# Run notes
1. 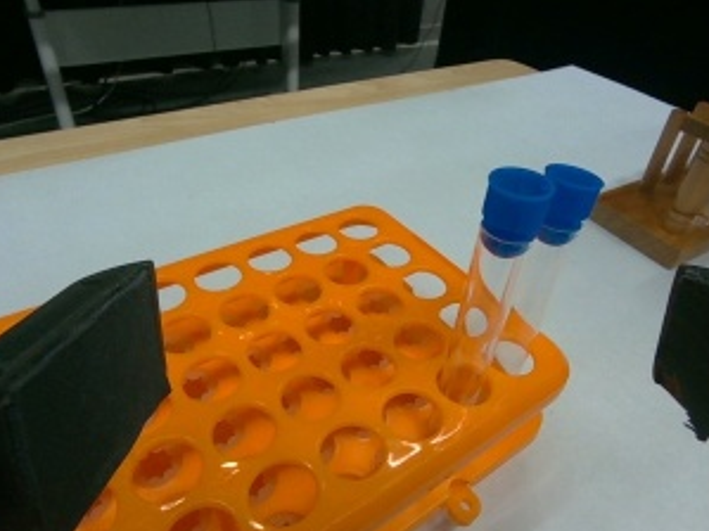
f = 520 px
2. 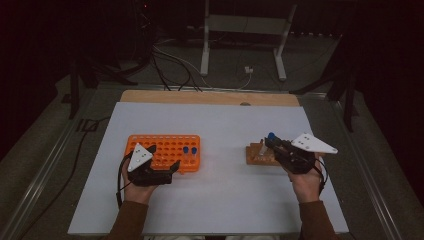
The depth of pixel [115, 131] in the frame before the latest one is 42.7 cm.
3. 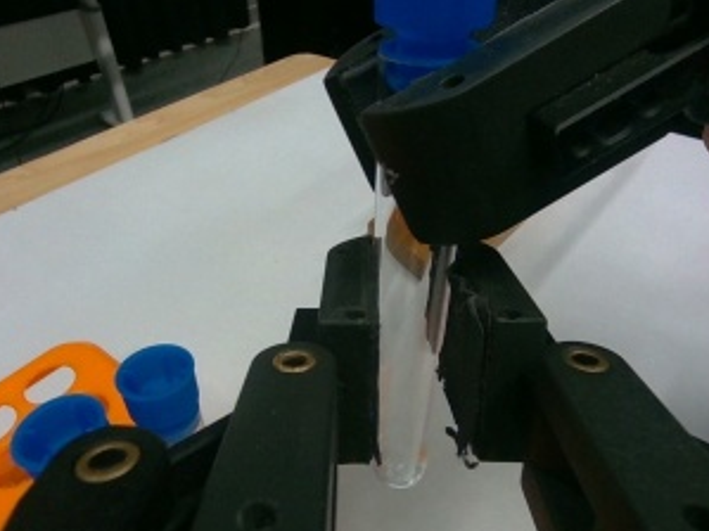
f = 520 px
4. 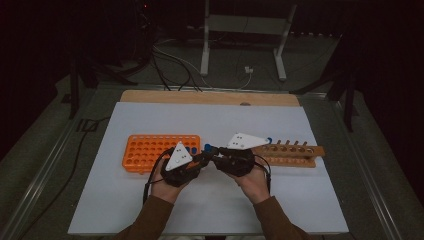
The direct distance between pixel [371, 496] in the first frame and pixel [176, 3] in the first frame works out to 175.8 cm.
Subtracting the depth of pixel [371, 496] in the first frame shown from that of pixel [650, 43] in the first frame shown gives 83.7 cm.
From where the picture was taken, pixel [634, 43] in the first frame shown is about 100.1 cm away.
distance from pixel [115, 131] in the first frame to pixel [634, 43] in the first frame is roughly 100.0 cm
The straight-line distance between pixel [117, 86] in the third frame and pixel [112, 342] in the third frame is 165.3 cm.
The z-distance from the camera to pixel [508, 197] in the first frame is 12.5 cm.
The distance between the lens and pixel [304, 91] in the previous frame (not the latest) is 51.2 cm.
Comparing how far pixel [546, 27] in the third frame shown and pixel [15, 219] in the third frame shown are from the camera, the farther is pixel [15, 219] in the third frame shown.
